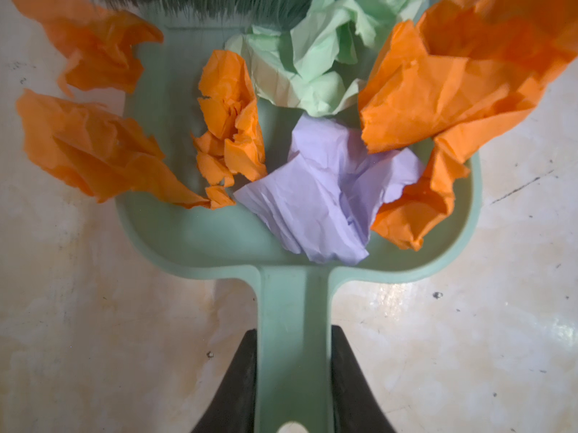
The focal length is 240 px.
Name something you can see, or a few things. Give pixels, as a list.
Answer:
- teal dustpan (183, 240)

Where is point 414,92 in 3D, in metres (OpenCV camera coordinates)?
(0.043, -0.039, 0.081)

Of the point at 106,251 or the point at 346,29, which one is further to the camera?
the point at 106,251

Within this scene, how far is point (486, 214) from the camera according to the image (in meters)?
0.125

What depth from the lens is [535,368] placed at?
0.434 feet

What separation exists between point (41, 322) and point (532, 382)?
0.269m

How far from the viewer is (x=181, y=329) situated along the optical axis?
5.29 inches

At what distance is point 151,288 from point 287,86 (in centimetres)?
11.8

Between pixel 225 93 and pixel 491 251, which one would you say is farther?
pixel 491 251

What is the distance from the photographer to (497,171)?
0.401ft

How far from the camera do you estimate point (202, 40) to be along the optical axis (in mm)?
114

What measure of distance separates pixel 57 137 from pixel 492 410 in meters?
0.229

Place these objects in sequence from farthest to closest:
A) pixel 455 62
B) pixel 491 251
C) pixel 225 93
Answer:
1. pixel 491 251
2. pixel 225 93
3. pixel 455 62

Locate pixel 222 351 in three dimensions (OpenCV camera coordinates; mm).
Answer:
(-36, 69, 135)

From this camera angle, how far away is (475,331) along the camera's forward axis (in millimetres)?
131

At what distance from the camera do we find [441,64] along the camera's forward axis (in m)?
0.077

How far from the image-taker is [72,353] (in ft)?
0.451
